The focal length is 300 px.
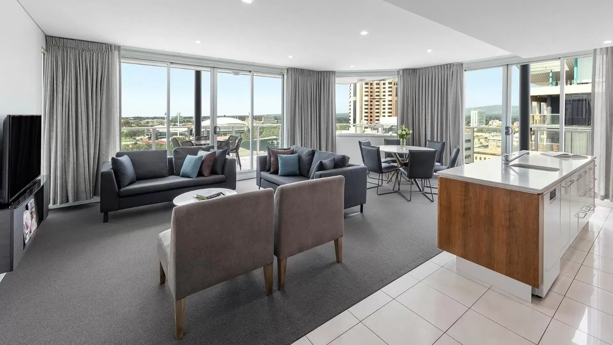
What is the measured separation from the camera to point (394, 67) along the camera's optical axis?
6.86m

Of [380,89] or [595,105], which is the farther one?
[380,89]

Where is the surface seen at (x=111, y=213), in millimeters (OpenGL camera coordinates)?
(-2704, -571, -4133)

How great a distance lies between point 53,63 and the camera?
168 inches

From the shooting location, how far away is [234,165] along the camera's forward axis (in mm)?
4895

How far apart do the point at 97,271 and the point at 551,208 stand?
3.61 m

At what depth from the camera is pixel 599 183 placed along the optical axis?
468 centimetres

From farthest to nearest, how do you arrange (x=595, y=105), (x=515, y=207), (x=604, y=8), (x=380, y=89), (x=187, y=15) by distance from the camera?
(x=380, y=89), (x=595, y=105), (x=187, y=15), (x=604, y=8), (x=515, y=207)

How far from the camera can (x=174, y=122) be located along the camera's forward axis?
19.5ft

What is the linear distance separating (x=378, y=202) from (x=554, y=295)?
270 centimetres

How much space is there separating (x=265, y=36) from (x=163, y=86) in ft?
8.21

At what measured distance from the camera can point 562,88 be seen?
5.13 m

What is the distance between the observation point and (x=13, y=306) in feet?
6.68

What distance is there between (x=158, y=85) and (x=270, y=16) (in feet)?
10.5

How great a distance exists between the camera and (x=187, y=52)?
5359 mm

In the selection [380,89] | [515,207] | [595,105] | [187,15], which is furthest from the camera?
[380,89]

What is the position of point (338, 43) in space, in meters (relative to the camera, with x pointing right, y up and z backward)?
(0.50, 2.04, -4.73)

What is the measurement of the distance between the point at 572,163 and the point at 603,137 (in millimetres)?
2749

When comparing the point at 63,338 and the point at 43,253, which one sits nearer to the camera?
the point at 63,338

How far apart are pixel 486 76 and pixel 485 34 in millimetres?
3273

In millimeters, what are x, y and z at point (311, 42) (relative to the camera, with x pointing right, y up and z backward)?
(80, 2028, -4633)

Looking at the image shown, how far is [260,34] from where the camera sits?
4246 mm
